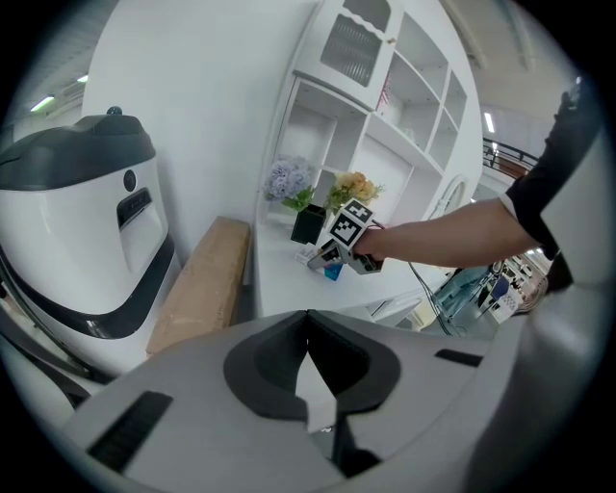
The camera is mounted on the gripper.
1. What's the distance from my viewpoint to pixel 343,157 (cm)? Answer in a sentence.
Pixel 343,157 has a depth from the camera of 53.4 centimetres.
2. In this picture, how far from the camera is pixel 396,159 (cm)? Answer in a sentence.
Pixel 396,159 has a depth from the camera of 77.7 centimetres.
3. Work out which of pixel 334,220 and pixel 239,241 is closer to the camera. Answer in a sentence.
Looking at pixel 334,220 and pixel 239,241, the camera sits closer to pixel 334,220.
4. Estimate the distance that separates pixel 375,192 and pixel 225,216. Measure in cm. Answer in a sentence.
The segment joining pixel 375,192 and pixel 225,216 has a length of 67.1 centimetres.
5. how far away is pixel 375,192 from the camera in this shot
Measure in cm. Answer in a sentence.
The distance from the camera to pixel 375,192 is 41.8 centimetres.
